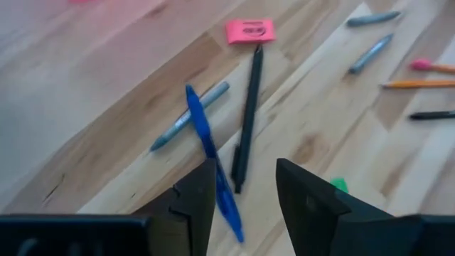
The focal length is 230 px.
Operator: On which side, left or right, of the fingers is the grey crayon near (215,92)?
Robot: Should be left.
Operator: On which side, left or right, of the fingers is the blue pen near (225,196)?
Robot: Should be left.
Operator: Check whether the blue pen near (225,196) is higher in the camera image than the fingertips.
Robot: No.
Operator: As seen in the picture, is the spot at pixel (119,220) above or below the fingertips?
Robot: The spot at pixel (119,220) appears below the fingertips in the picture.
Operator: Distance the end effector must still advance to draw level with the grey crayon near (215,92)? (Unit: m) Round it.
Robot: 0.11 metres.
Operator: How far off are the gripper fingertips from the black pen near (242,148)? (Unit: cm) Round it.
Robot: My estimate: 10 centimetres.
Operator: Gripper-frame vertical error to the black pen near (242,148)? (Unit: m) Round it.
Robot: Shift 0.03 metres down.
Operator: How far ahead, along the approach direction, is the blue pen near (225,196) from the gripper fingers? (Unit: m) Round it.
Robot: 0.07 metres.
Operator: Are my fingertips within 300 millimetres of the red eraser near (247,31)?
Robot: Yes.
